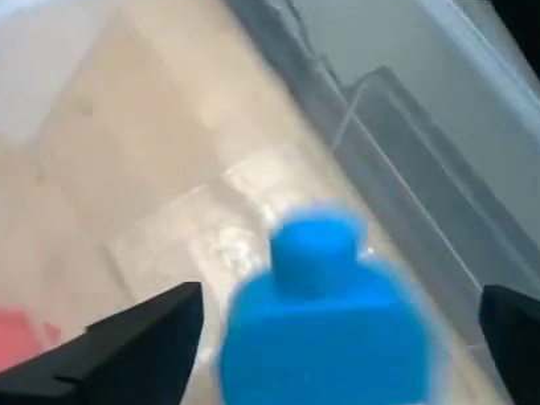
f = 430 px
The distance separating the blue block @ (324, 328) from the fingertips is 0.4 inches.
